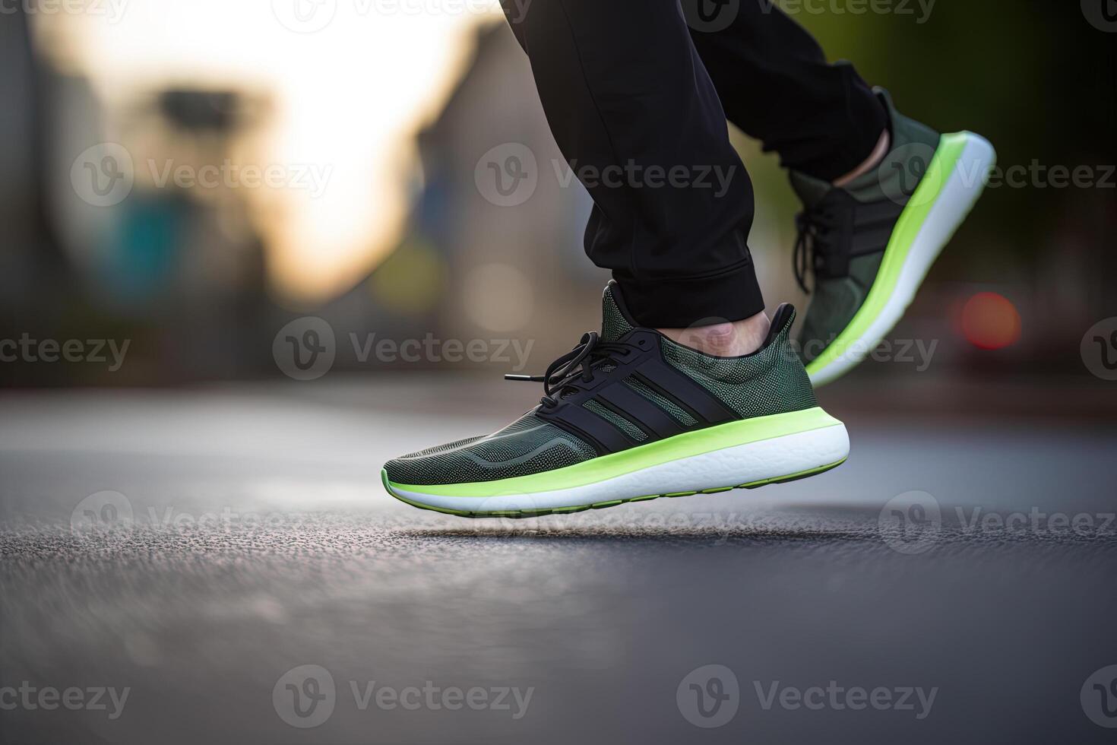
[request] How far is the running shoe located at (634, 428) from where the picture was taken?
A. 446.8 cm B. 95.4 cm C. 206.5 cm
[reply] B.
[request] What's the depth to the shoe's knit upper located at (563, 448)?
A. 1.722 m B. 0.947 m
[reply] B.
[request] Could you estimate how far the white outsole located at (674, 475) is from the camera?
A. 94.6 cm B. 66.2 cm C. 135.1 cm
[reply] A.
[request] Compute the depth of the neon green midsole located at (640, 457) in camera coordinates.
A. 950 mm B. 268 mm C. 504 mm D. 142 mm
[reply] A.
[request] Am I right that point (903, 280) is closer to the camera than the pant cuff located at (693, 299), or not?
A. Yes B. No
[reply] B.
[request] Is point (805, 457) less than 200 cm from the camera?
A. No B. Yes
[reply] B.
